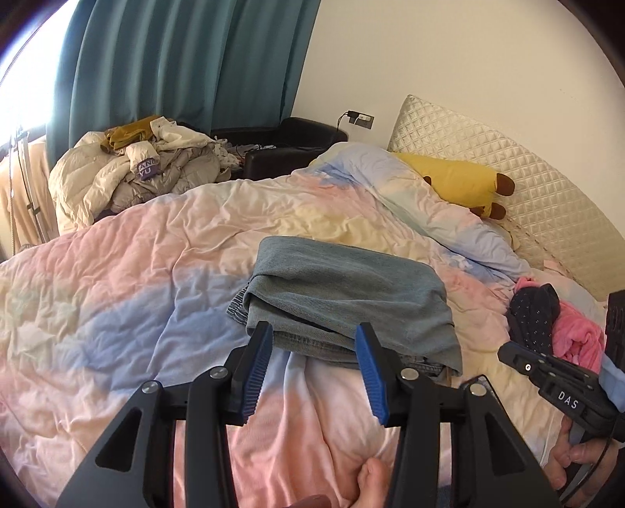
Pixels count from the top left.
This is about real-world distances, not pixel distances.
dist point [434, 192] to point [440, 206]: 9.2 centimeters
straight-line distance point [184, 305] to point [341, 86]: 155.5 centimeters
sensor-to-point [184, 305] distance: 32.7 centimeters
deeper of point [366, 347] and point [341, 86]: point [341, 86]
point [440, 206] range from camera: 68.5 centimeters
